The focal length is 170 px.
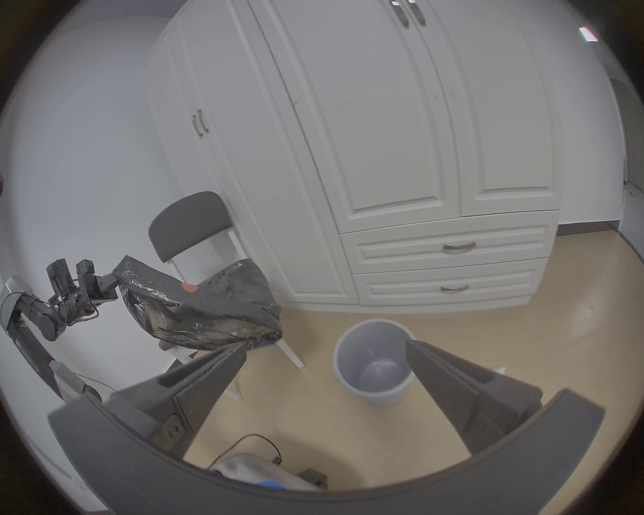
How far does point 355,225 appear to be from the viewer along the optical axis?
1.865ft

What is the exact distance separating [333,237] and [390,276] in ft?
0.876

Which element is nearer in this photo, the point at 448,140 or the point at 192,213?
the point at 448,140

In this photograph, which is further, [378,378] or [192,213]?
[192,213]

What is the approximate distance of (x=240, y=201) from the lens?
0.673 metres

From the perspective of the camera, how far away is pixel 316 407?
1.688ft

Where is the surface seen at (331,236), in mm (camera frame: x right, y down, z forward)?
(37, -80, 625)

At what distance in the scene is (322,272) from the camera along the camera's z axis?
74.6 cm

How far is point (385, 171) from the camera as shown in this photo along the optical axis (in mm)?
439

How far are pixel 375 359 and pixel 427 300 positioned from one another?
0.316 metres

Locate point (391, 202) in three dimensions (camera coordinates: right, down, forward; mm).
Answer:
(208, -165, 484)

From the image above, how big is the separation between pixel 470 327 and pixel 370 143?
76.9 cm

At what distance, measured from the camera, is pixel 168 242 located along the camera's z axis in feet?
1.977

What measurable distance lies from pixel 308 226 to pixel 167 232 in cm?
62.3

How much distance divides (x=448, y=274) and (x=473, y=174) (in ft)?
1.143

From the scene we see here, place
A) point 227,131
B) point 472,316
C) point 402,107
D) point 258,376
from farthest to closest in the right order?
point 258,376 > point 472,316 > point 227,131 > point 402,107

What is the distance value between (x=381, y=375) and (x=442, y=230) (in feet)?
1.790

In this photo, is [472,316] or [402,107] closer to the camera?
[402,107]

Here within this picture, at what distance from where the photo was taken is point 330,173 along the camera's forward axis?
0.495 m

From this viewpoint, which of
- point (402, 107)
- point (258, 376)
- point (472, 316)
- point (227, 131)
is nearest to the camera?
point (402, 107)

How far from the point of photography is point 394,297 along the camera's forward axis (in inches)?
27.08

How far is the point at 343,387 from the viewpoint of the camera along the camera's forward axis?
0.555 meters

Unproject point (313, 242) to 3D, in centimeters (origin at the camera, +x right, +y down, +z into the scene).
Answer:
(-3.2, -6.1, 67.0)
